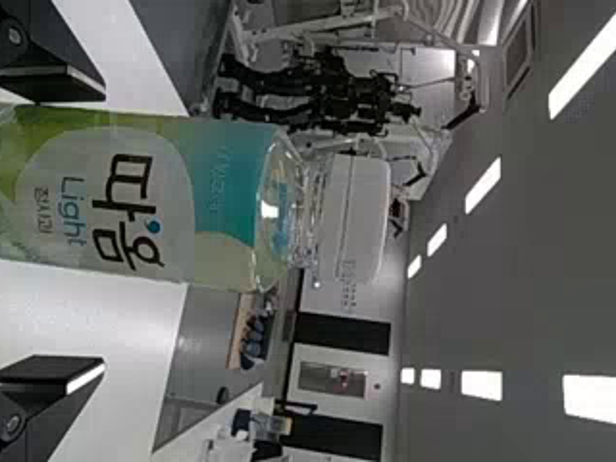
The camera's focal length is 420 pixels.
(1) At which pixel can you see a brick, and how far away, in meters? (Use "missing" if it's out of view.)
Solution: missing
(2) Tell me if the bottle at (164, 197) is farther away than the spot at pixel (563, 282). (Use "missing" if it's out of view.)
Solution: no
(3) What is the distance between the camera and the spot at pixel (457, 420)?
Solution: 5.44m
